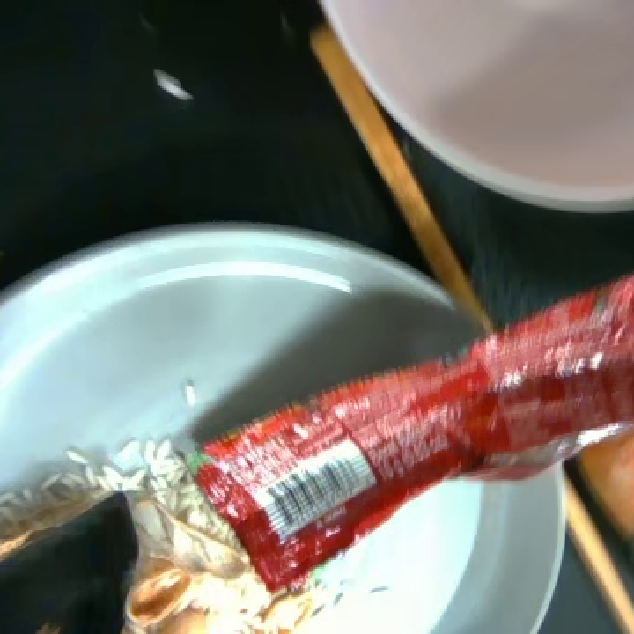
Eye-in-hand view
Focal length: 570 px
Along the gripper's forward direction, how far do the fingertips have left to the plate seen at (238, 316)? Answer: Around 7.3 centimetres.
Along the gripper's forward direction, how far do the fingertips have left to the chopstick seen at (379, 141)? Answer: Around 9.3 centimetres.
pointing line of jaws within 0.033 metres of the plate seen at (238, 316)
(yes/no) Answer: No.
